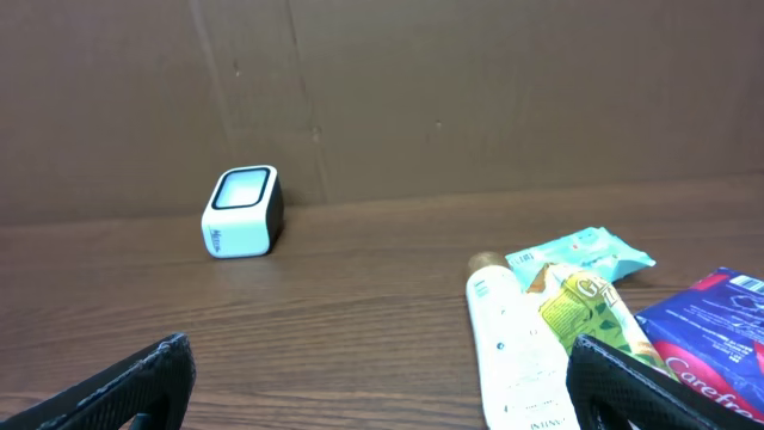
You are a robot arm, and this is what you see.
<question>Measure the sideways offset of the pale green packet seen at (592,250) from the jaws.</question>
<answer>Approximately 22 cm right.</answer>
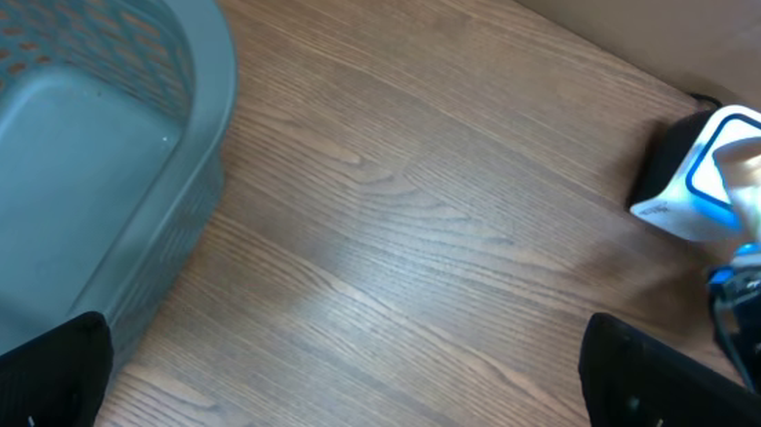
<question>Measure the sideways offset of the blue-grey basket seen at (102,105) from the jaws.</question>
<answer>Approximately 24 cm left.</answer>
